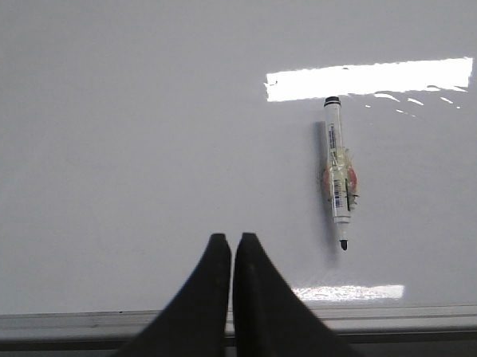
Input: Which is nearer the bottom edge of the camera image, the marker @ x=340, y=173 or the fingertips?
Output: The fingertips
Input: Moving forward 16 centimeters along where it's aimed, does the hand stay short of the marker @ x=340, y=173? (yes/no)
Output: Yes
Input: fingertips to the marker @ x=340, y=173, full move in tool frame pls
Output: 10.0 centimeters right, 7.3 centimeters down, 22.8 centimeters forward
